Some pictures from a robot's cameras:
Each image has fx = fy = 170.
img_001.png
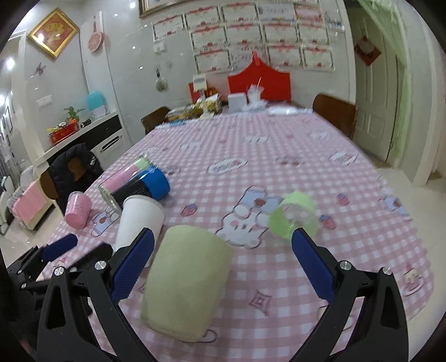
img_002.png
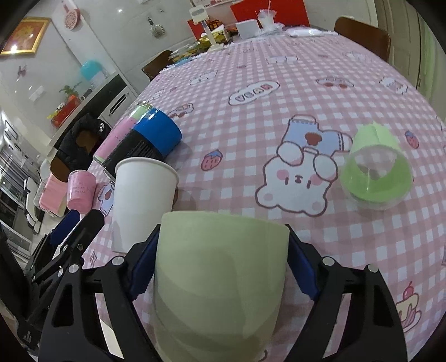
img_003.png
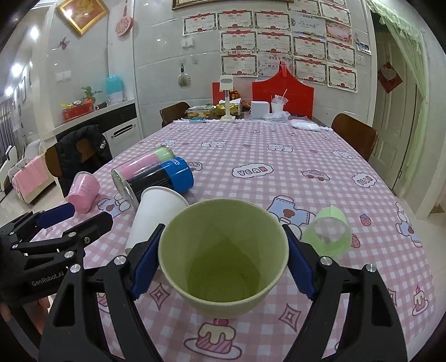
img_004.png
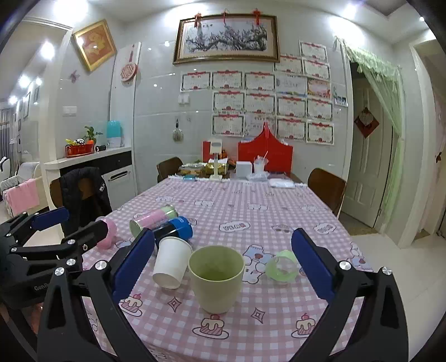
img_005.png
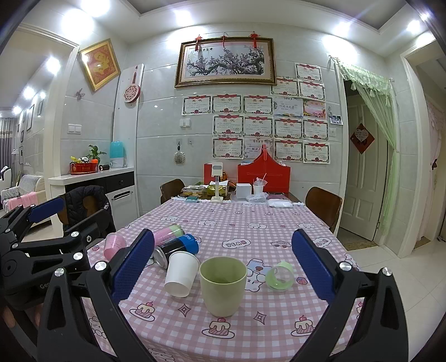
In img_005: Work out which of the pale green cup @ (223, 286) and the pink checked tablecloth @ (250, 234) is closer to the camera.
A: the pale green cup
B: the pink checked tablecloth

A

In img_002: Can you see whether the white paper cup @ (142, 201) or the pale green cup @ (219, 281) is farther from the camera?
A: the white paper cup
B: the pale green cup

A

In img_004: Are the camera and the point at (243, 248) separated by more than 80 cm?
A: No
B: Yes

A

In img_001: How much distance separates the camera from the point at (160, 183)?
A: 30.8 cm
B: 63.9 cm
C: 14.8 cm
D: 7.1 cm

A

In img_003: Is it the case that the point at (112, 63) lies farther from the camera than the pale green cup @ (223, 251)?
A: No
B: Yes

B

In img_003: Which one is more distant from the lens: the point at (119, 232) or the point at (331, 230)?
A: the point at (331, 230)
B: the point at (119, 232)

B

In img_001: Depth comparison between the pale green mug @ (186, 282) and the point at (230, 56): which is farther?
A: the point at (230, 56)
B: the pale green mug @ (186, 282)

A

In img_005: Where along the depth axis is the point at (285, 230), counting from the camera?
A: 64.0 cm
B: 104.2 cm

A

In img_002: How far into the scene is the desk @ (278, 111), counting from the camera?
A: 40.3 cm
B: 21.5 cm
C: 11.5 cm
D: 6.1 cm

B

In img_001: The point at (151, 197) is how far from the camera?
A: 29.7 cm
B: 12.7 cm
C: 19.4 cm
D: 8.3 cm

A

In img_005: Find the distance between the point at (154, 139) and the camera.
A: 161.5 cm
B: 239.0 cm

A

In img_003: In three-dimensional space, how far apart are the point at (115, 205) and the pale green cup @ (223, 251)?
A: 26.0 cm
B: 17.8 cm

A

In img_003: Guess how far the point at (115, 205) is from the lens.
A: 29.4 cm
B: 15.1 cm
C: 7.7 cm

A

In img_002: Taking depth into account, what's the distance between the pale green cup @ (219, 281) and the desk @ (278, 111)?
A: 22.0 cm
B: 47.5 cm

A

